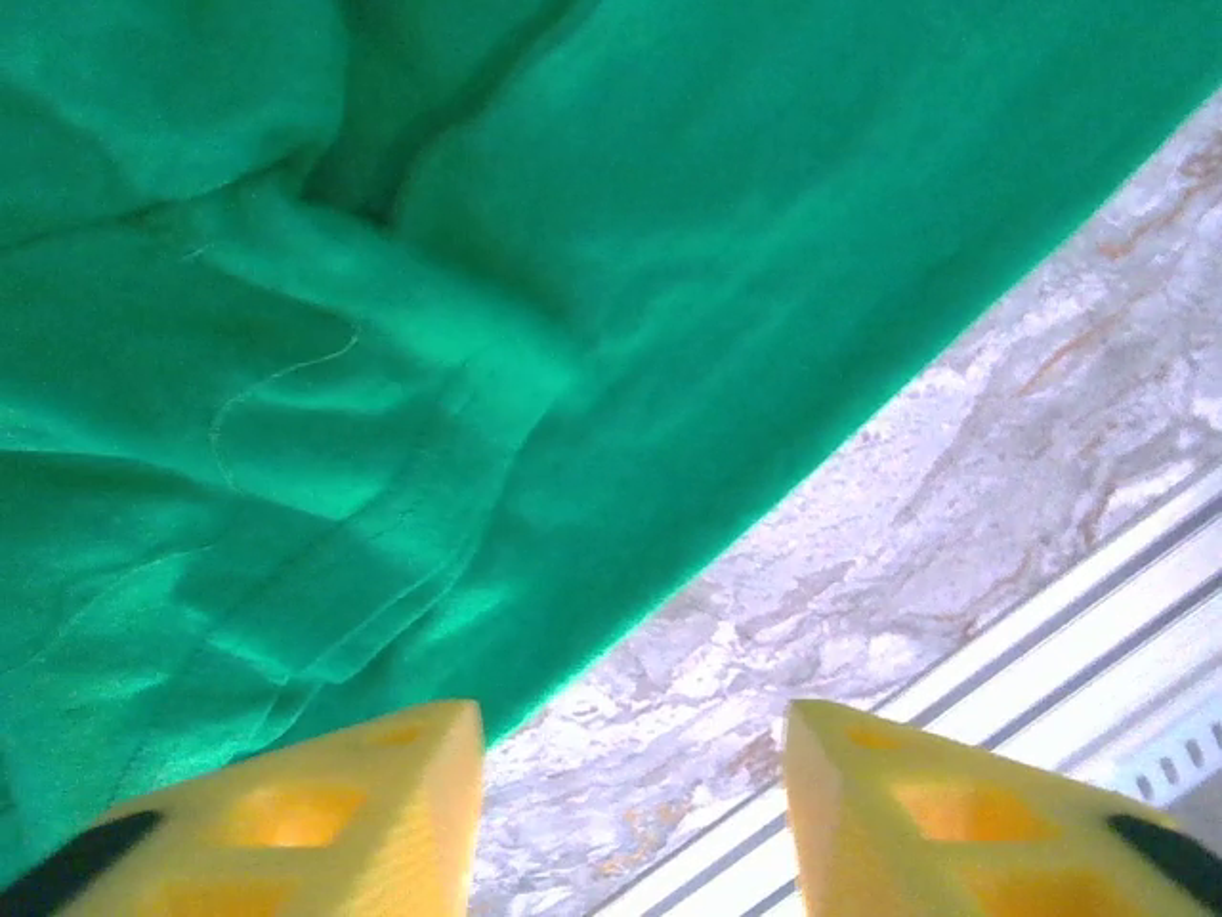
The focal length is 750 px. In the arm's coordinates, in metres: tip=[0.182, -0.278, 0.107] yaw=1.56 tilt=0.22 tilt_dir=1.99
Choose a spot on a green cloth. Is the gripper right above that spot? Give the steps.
Green cloth: pixel (430, 319)
Where the gripper would land: (553, 482)
Gap right in the image ≈ -0.024 m
Gap up in the image ≈ 0.039 m
Image right, in the arm's axes = (cos(yaw), sin(yaw)) = (cos(1.56), sin(1.56)) = (0.011, 1.000)
Image up, in the arm's axes = (-sin(yaw), cos(yaw)) = (-1.000, 0.011)
Move = gap right × image right + gap up × image up = -0.024 × (0.011, 1.000) + 0.039 × (-1.000, 0.011) = (-0.039, -0.024) m
Goal = tip + move = (0.182, -0.278) + (-0.039, -0.024) = (0.143, -0.302) m
Distance to move = √((-0.039)² + (-0.024)²) = 0.046 m
Lined up (within 0.02 m)? 0.046 ≥ 0.02, so no
